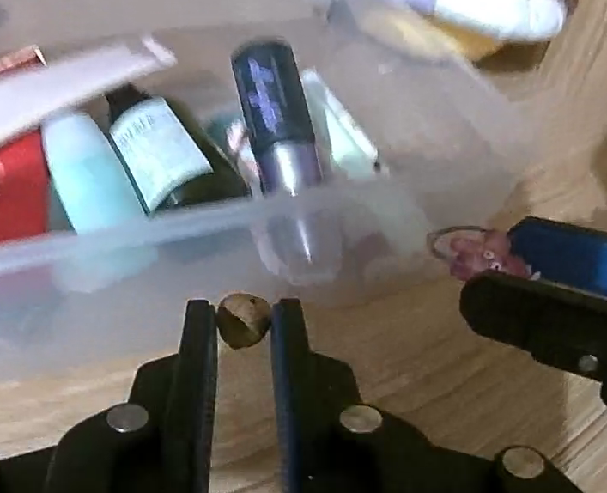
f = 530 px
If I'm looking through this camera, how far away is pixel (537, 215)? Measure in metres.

0.263 metres

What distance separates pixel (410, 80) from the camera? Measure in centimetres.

22.8 centimetres

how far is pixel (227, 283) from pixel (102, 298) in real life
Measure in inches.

1.5 inches

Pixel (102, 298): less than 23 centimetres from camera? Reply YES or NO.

YES

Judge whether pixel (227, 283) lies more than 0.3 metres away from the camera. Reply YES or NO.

NO

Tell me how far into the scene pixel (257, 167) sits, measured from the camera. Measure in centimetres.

20.2 centimetres

